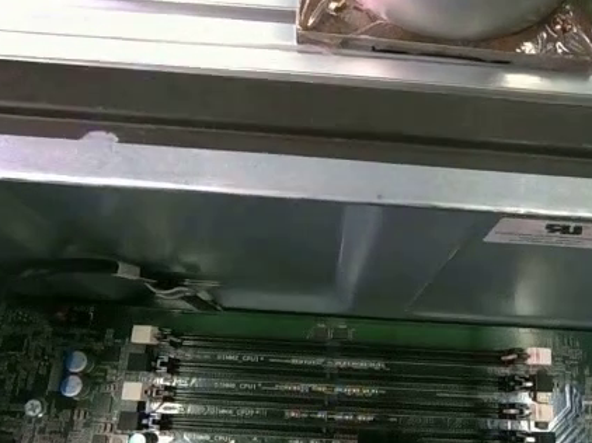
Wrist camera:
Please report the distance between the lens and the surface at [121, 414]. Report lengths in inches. 7.9 inches from the camera.
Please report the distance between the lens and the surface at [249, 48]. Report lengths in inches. 11.6 inches from the camera.
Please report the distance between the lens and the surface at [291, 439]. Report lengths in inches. 8.3 inches from the camera.
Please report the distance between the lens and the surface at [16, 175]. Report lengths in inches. 3.3 inches from the camera.
